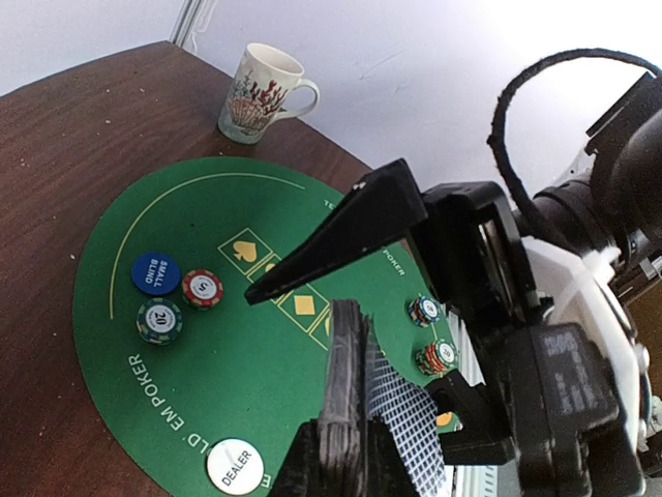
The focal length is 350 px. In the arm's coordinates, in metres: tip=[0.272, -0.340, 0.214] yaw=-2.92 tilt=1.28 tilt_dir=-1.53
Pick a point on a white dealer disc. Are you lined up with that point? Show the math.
White dealer disc: pixel (235, 466)
Going straight down, the gripper lands at: (211, 487)
Offset right in the picture ~ 0.017 m
Offset up in the picture ~ 0.022 m
Picture right, in the arm's axes = (cos(yaw), sin(yaw)) = (cos(-2.92), sin(-2.92)) = (-0.976, -0.220)
Picture up, in the arm's axes = (-sin(yaw), cos(yaw)) = (0.220, -0.976)
Move = offset right * picture right + offset up * picture up = 0.017 * (-0.976, -0.220) + 0.022 * (0.220, -0.976) = (-0.012, -0.025) m
Target = tip + move = (0.272, -0.340) + (-0.012, -0.025) = (0.260, -0.365) m
Distance to move = sqrt((-0.012)**2 + (-0.025)**2) = 0.028 m
Lined up (within 0.02 m)? 0.028 >= 0.02, so no
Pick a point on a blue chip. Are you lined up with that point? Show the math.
Blue chip: pixel (155, 271)
Going straight down, the gripper lands at: (211, 487)
Offset right in the picture ~ -0.096 m
Offset up in the picture ~ 0.172 m
Picture right, in the arm's axes = (cos(yaw), sin(yaw)) = (cos(-2.92), sin(-2.92)) = (-0.976, -0.220)
Picture up, in the arm's axes = (-sin(yaw), cos(yaw)) = (0.220, -0.976)
Move = offset right * picture right + offset up * picture up = -0.096 * (-0.976, -0.220) + 0.172 * (0.220, -0.976) = (0.132, -0.147) m
Target = tip + move = (0.272, -0.340) + (0.132, -0.147) = (0.404, -0.487) m
Distance to move = sqrt(0.132**2 + (-0.147)**2) = 0.198 m
Lined up (within 0.02 m)? 0.198 >= 0.02, so no
